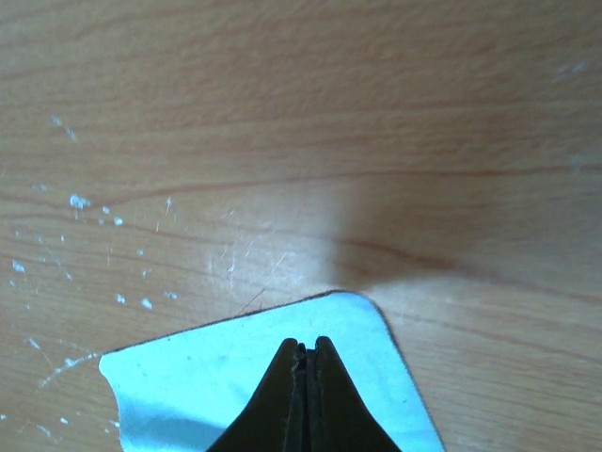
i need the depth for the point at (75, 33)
~10.0 cm.
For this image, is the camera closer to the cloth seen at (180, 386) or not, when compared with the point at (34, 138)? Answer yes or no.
No.
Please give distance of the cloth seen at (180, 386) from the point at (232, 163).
~10.4 cm.
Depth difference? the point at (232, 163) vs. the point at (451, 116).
~2.1 cm.
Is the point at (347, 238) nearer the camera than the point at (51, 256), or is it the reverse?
The point at (347, 238).
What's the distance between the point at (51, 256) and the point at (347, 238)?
~12.0 cm.
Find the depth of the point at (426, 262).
~9.7 cm.
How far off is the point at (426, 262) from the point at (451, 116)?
~3.8 cm.
